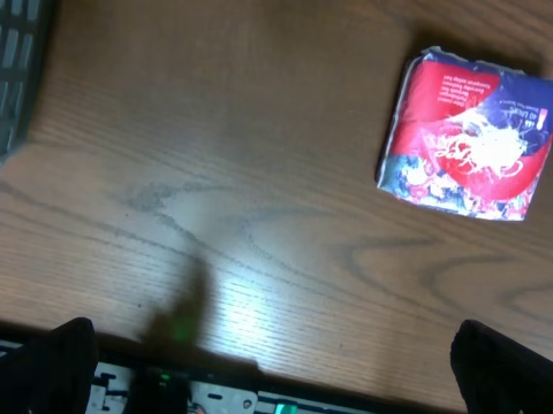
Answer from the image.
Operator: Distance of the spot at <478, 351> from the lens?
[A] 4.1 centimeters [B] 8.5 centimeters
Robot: [B] 8.5 centimeters
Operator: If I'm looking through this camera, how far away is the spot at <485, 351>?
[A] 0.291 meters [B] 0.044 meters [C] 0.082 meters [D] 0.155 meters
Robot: [C] 0.082 meters
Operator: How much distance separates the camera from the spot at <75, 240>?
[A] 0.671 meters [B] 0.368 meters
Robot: [B] 0.368 meters
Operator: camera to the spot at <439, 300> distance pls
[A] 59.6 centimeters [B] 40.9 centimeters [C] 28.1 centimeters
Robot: [B] 40.9 centimeters
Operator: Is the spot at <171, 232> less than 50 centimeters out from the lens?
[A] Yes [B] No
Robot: [A] Yes
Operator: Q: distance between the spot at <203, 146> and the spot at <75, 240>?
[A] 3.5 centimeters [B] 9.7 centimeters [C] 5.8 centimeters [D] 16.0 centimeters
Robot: [D] 16.0 centimeters
